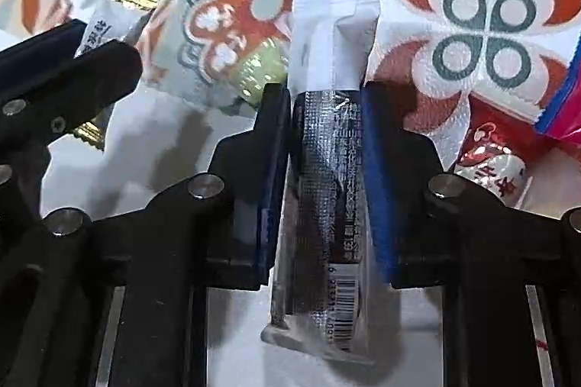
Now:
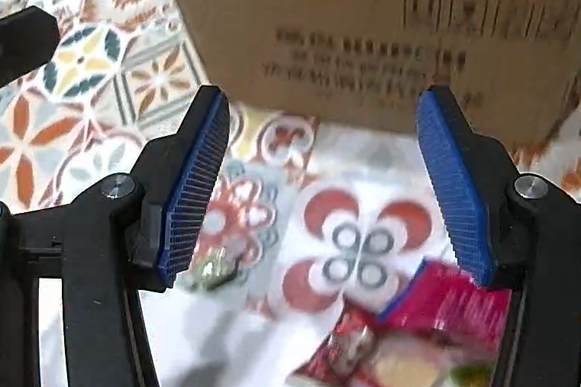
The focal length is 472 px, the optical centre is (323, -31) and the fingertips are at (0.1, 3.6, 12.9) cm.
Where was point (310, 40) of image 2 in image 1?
out of view
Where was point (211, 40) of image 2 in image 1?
out of view
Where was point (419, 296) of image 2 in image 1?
out of view
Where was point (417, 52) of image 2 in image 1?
out of view
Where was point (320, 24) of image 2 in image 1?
out of view
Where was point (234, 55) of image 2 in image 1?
out of view
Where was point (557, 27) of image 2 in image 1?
out of view
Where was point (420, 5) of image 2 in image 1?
out of view
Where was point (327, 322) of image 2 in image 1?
[450, 141]
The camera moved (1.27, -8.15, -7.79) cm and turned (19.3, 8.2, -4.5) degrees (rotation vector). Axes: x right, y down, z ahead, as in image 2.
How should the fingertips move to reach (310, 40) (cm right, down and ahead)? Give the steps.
Same point in image 1: out of view, so can't triangulate
Estimated depth: about 25.3 cm
Right of the camera = (x - centre x) * depth / focal length = (310 - 323) * 25.3 / 472 = -0.7 cm
Down from the camera = (y - centre y) * depth / focal length = (40 - (-31)) * 25.3 / 472 = 3.8 cm
From the fingertips = (right, down, depth) - fingertips = (-0.7, 3.8, 25.3) - (0.1, 3.6, 12.9) = (-0.8, 0.2, 12.4) cm
If I closed now, would that point be between the fingertips? no
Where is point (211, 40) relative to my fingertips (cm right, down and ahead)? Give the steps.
Same point in image 1: out of view, so can't triangulate
Estimated depth: about 28.3 cm
Right of the camera: about -6.9 cm
Down from the camera: about 4.4 cm
From the fingertips = (right, down, depth) - fingertips = (-6.9, 4.4, 28.3) - (0.1, 3.6, 12.9) = (-7.0, 0.8, 15.4) cm
If I closed now, would that point be between the fingertips? no
